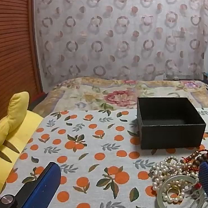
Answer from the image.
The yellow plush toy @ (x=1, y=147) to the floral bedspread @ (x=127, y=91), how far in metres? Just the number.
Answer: 1.034
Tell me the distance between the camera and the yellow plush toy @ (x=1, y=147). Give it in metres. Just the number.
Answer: 0.485
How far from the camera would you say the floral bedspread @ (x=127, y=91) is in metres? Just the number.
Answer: 1.344
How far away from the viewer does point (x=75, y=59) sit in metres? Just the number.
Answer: 2.187
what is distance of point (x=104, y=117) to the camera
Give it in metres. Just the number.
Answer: 0.448
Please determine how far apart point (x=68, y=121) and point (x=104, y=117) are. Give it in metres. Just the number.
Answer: 0.094
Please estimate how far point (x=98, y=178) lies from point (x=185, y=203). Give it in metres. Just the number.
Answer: 0.146
